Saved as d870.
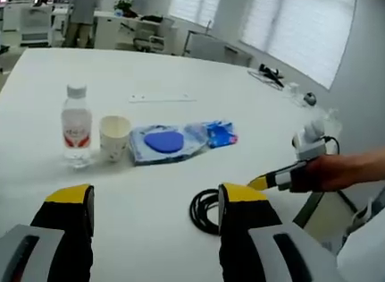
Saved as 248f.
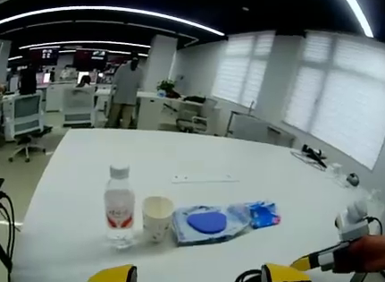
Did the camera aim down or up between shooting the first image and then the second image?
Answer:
up
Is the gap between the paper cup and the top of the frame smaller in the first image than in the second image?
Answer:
yes
